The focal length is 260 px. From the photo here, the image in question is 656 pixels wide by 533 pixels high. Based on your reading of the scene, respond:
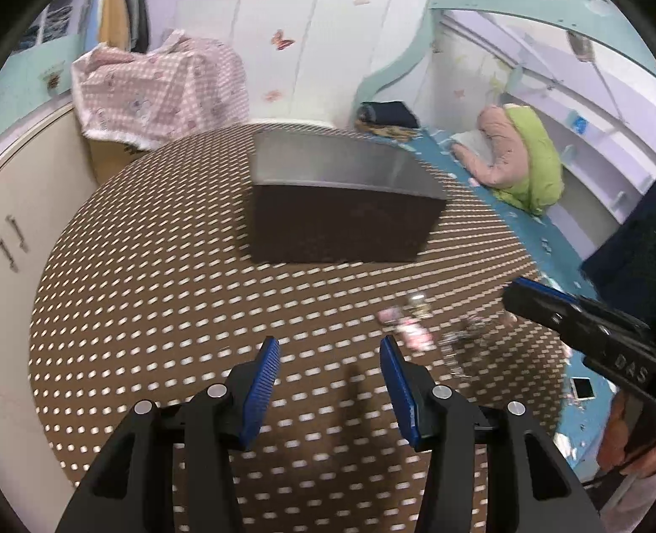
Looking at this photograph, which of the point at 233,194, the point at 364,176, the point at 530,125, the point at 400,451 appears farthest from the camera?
the point at 530,125

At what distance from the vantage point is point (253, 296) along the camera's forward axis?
6.74 inches

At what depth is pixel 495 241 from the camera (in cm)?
29.1

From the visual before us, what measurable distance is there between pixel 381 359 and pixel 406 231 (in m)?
0.111

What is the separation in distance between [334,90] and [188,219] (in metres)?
1.521

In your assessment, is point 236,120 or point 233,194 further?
point 236,120

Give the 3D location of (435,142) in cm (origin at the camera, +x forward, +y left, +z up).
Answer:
(152.0, -72.3, 84.9)

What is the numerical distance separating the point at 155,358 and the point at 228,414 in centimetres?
9.4

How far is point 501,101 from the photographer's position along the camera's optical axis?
1404mm

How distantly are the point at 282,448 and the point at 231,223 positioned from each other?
0.179 m

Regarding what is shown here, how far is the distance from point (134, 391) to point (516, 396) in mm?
269

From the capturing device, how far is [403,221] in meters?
0.185

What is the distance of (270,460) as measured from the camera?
0.105 m

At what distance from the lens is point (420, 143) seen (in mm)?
1402

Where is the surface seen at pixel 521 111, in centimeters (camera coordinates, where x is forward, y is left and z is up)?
(99.8, -110.9, 91.7)

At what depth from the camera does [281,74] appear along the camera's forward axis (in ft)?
3.877

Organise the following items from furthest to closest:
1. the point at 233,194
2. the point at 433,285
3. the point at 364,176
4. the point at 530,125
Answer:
the point at 530,125, the point at 233,194, the point at 433,285, the point at 364,176

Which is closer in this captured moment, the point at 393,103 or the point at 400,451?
the point at 400,451

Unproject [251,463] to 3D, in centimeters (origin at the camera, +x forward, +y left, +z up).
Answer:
(10.1, 4.0, -10.0)

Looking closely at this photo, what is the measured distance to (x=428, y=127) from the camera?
1.575 m

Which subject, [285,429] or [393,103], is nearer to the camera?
[285,429]

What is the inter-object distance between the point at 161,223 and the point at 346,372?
0.656ft

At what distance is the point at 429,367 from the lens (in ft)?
0.518
